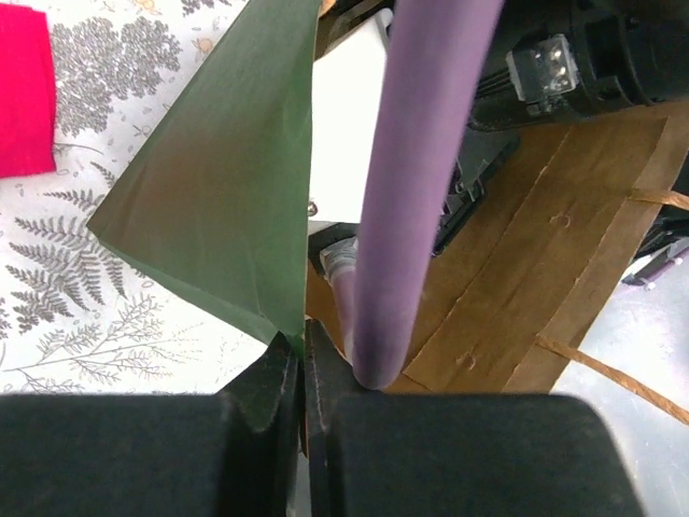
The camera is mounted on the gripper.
Give the depth of pixel column 126, row 93 relative to the camera. Measure in inches. A rough figure will do.
approx. 14 in

2.9 in — is pixel column 503, row 79 closer than that to the camera?
no

how far is pixel column 607, row 161 from pixel column 126, row 93 in real life
Measure in inches. A rough figure will do.
approx. 13 in

